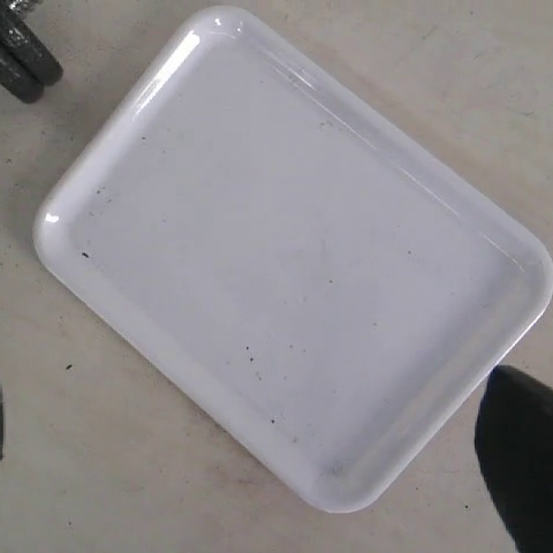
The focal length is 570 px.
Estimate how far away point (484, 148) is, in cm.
31.9
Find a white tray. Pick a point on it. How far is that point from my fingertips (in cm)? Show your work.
Where the fingertips would meet: at (246, 403), depth ≈ 12.0 cm
White tray: at (317, 281), depth ≈ 33.1 cm
Ahead = object depth - fingertip depth = 33.1 - 12.0 = 21.1 cm
Right of the fingertips ≈ 4.1 cm
Down from the fingertips ≈ -1.5 cm
Straight-line distance = sqrt(ahead^2 + right^2 + down^2) = sqrt(21.1^2 + 4.1^2 + (-1.5)^2) = 21.5 cm
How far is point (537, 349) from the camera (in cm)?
31.5
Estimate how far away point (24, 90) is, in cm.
32.0
